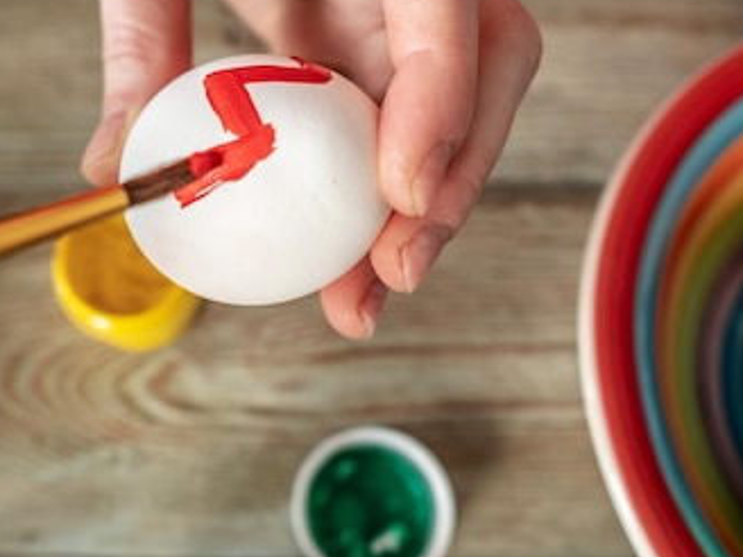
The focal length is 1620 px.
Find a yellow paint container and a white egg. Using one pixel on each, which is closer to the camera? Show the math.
Yellow paint container: at (118, 288), depth: about 35.2 cm
White egg: at (277, 186), depth: about 26.3 cm
Compare the depths: 26.3 < 35.2
Answer: white egg
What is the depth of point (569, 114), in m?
0.373
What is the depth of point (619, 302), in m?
0.301
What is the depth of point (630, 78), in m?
0.377
